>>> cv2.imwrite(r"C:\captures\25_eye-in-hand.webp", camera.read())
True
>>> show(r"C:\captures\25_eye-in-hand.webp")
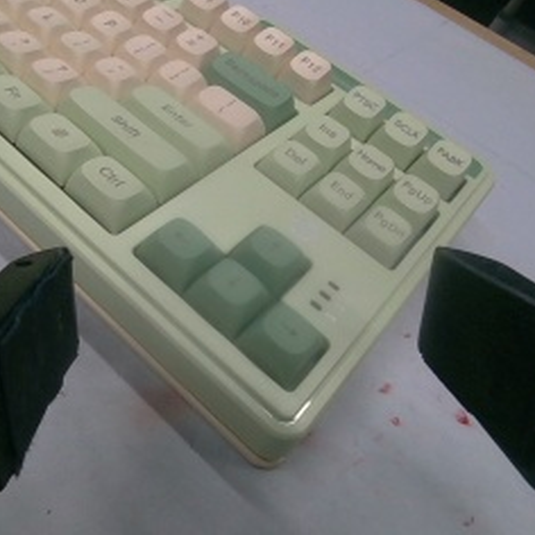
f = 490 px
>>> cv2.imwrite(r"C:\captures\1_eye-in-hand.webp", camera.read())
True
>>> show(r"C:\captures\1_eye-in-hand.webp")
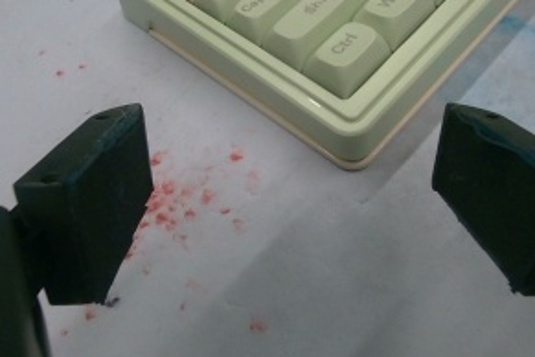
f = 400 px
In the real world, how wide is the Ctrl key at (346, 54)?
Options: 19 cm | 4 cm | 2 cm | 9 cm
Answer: 2 cm
